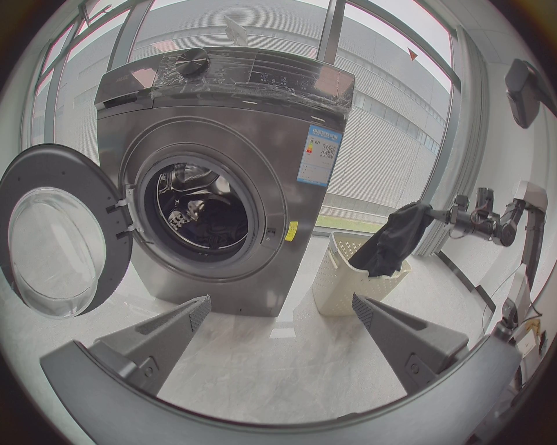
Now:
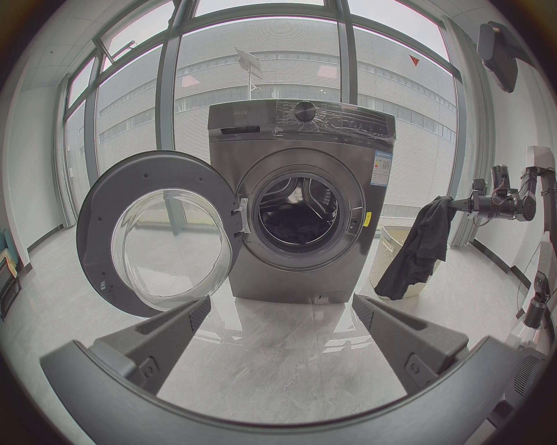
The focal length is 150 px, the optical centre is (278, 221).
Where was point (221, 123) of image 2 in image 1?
[105, 95]
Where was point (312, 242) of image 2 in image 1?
[225, 248]
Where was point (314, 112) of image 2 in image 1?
[205, 62]
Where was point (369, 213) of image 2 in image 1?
[294, 223]
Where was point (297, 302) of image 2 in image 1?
[217, 311]
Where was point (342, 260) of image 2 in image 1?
[260, 277]
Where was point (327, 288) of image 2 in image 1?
[247, 302]
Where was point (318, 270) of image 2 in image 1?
[230, 283]
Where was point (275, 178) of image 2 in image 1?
[156, 164]
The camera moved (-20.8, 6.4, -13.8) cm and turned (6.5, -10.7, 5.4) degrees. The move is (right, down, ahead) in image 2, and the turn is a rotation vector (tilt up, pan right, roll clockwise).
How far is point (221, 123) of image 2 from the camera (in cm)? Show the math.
Same point in image 1: (105, 95)
Lens distortion: too large to triangulate
Depth by eye ≈ 37.7 cm
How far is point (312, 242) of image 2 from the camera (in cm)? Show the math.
Same point in image 1: (225, 248)
Lens distortion: small
With the camera's turn undone = (225, 248) rotated by (-6.5, 10.7, -5.4) degrees = (257, 268)
Shift in x = 257 − 312 = -55 px
Pixels from centre = 257 − 278 = -21 px
Depth = (focal length × move right − pixels from centre × move ahead) ÷ shift = (150 × (-20.8) − (-21) × (-13.8)) ÷ (-55) = (-3120 − 289.8) ÷ (-55) = -3409.8 ÷ (-55) = 62.0 cm
